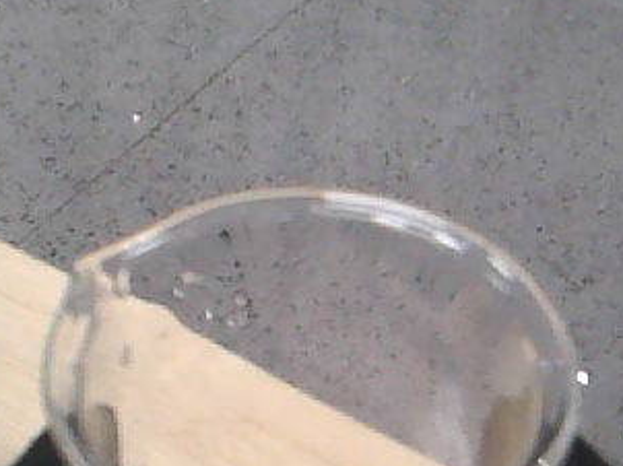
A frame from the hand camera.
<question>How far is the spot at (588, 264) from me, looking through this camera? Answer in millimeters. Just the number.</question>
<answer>352</answer>
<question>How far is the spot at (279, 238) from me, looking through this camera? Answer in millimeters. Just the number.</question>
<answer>109</answer>
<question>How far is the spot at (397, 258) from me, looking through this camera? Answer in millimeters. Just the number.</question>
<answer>108</answer>
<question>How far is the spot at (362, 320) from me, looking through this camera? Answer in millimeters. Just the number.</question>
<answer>116</answer>
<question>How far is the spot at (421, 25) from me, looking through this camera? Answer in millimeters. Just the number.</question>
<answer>461</answer>
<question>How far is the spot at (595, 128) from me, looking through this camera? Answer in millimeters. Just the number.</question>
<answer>419</answer>
